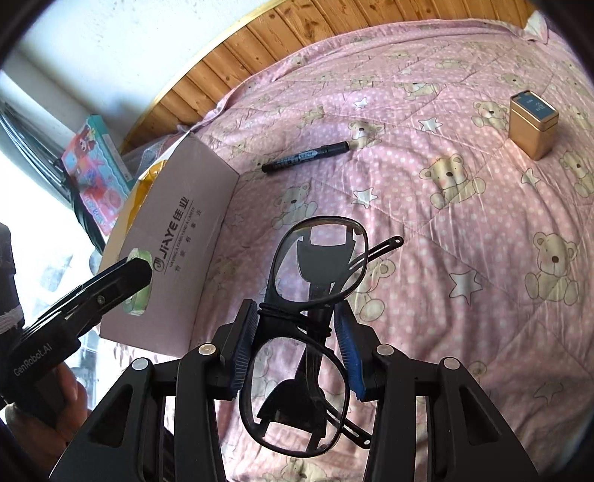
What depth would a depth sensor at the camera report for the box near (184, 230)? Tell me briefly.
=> The depth is 26.9 cm.
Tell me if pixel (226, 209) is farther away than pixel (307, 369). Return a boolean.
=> True
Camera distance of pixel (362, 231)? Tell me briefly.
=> I'd say 13.6 cm.
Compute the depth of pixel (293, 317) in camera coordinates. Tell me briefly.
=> It's 10.9 cm away.
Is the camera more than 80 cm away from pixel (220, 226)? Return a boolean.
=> False
